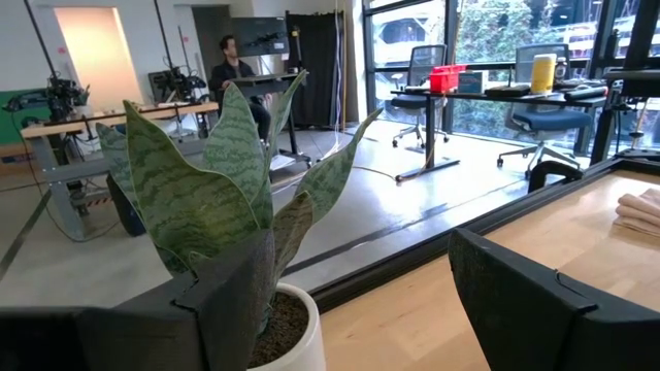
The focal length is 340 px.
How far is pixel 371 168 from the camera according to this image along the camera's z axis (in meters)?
3.535

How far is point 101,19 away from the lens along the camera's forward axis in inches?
133.61

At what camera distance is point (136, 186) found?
14.0 cm

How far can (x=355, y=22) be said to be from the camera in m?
4.741

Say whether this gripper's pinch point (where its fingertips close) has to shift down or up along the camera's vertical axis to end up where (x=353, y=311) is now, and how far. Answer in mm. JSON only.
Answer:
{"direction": "down", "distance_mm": 106}

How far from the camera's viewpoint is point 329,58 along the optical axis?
4435 millimetres

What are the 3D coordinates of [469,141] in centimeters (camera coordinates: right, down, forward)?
(166.7, -57.8, 406.0)

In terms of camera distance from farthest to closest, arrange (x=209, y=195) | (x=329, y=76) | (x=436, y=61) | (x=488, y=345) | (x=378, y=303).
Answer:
(x=329, y=76)
(x=436, y=61)
(x=378, y=303)
(x=209, y=195)
(x=488, y=345)

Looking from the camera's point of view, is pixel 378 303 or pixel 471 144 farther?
pixel 471 144

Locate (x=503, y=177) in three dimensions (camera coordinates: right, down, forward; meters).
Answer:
(1.534, -0.101, 2.985)

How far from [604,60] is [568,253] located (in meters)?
3.573

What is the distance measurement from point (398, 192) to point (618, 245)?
2.514 meters

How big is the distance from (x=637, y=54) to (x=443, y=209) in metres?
1.668

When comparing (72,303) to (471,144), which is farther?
(471,144)

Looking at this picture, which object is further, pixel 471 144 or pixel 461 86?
pixel 471 144

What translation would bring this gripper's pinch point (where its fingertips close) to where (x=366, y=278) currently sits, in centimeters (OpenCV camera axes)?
(2.7, 8.1, 26.3)

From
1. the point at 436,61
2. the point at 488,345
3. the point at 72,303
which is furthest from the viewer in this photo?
the point at 436,61

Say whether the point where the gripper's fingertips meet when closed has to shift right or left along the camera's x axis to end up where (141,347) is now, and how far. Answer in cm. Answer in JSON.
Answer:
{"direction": "left", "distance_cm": 3.7}

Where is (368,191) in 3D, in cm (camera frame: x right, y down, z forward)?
(31.9, 1.9, 299.9)

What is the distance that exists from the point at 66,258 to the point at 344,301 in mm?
2770

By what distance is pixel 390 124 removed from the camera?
16.488 feet

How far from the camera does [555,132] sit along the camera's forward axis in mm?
3150

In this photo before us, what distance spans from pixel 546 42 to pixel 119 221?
4342mm

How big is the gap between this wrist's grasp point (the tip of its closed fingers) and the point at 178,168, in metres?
0.084

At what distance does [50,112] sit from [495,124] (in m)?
4.349

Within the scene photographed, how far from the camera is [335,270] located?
191.1cm

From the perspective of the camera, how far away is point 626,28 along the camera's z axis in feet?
9.193
